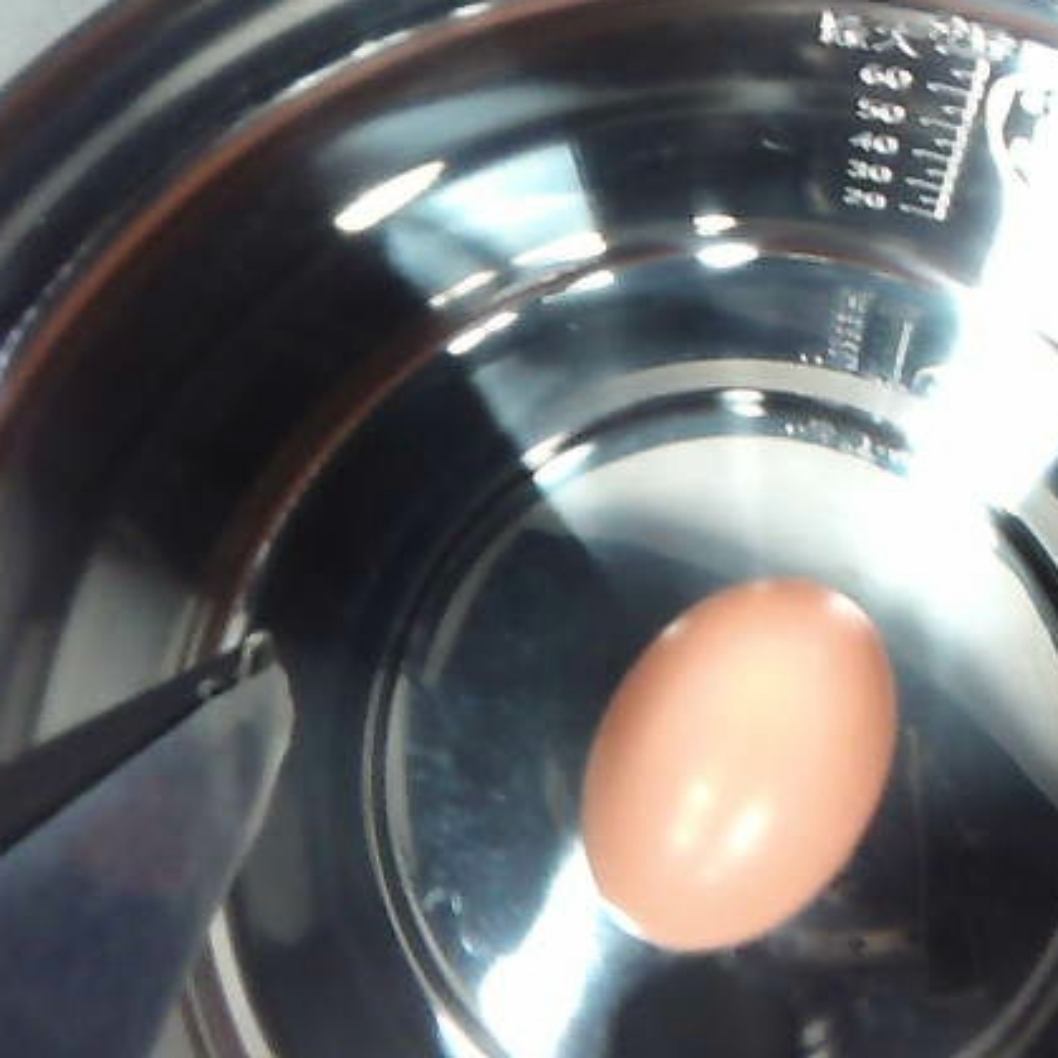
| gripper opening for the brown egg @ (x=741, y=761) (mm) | 44 |
